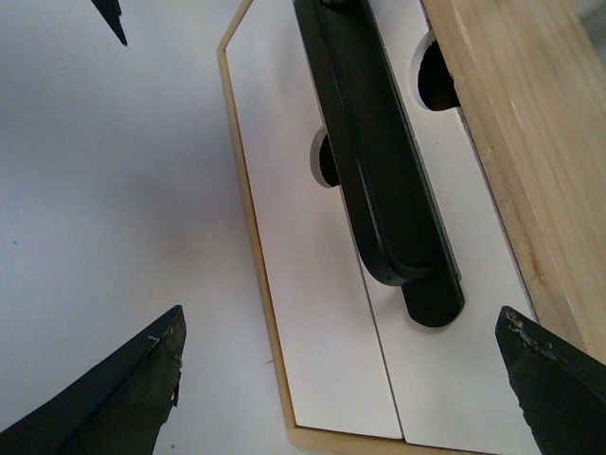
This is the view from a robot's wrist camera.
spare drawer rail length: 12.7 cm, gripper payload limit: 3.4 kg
Input: What's the spatial distance between the point at (x=359, y=180) and the point at (x=461, y=70)? No need to be exact.
Output: About 62 millimetres, straight-line.
Input: 100 millimetres: is the point at (x=359, y=180) farther than that from the camera? (yes/no)
Output: Yes.
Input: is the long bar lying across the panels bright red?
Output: No, it's black.
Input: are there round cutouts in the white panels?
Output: Yes, there are round cutouts in the white panels.
Input: Could you tell me how far apart the point at (x=519, y=355) and the handle near (x=388, y=190) really are? No need to be exact.
Output: approx 96 millimetres
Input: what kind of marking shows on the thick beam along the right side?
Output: It has a natural wood grain running along its length.
Input: the point at (x=235, y=391) further from lens than the handle near (x=388, y=190)
(yes/no)
Output: Yes.
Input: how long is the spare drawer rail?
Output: The spare drawer rail is 12.7 cm long.
